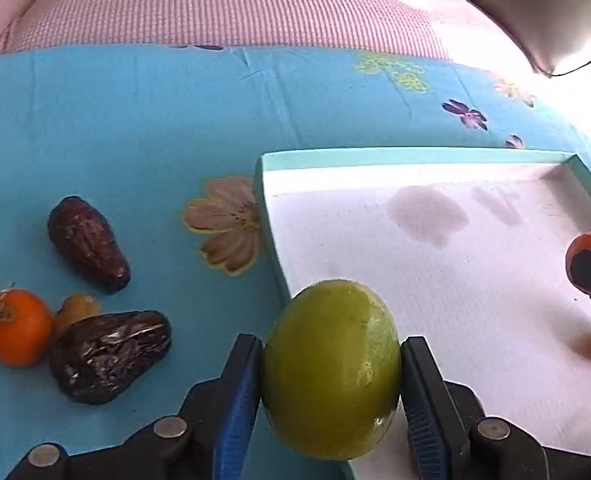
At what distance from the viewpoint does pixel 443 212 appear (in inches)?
11.06

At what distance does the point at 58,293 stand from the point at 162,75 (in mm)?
202

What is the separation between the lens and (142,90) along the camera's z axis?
12.00 inches

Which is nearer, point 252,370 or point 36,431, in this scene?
point 252,370

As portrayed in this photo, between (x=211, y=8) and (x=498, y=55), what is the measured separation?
0.405m

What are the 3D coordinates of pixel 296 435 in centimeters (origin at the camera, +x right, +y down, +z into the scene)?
(0.0, 5.0, 10.3)

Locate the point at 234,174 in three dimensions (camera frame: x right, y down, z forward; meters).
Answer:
(-0.039, -0.041, 0.272)

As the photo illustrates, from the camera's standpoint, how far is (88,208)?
0.202 m

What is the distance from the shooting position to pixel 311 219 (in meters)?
0.252

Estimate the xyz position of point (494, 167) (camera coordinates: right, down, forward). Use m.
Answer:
(0.153, -0.056, 0.305)

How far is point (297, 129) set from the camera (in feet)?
1.017

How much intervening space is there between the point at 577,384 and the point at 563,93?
0.463 m

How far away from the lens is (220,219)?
0.814ft

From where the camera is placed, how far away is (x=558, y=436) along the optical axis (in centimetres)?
19.2

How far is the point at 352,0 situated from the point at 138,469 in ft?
1.825

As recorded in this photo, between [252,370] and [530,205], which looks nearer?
[252,370]

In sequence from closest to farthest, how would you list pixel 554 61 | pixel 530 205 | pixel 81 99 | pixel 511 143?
pixel 81 99 → pixel 530 205 → pixel 511 143 → pixel 554 61

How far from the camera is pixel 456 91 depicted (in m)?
0.404

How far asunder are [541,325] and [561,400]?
0.168 feet

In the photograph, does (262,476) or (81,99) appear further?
(81,99)

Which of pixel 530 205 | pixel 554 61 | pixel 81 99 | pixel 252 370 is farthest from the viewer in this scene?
pixel 554 61

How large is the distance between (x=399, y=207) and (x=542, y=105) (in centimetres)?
31.8

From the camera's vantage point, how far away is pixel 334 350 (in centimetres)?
10.1
